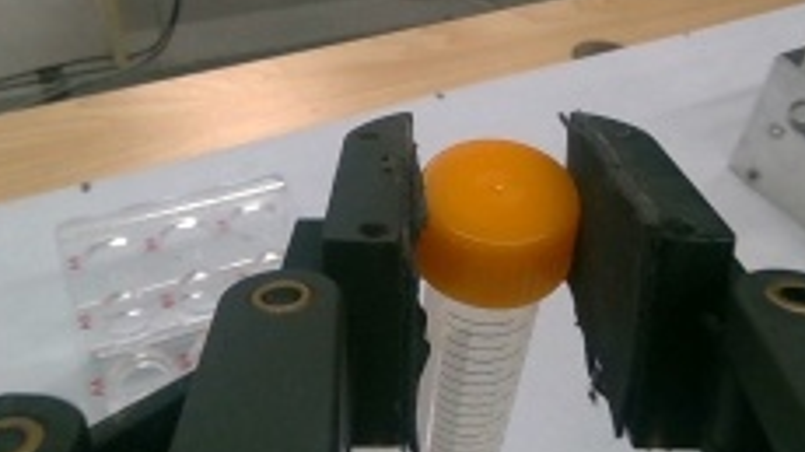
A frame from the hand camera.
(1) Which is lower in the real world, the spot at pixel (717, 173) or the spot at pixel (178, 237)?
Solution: the spot at pixel (717, 173)
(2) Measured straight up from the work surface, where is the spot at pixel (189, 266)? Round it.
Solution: around 3 in
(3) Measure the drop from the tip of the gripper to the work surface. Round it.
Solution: around 7 in
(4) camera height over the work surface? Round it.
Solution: around 10 in
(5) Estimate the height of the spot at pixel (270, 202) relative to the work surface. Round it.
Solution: around 3 in
